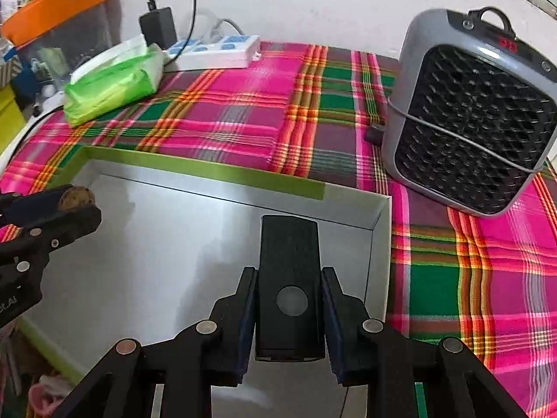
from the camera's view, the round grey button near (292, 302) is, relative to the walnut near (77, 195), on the right.
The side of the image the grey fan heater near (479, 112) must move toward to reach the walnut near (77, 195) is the left.
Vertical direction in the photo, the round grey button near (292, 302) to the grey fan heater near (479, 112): up.
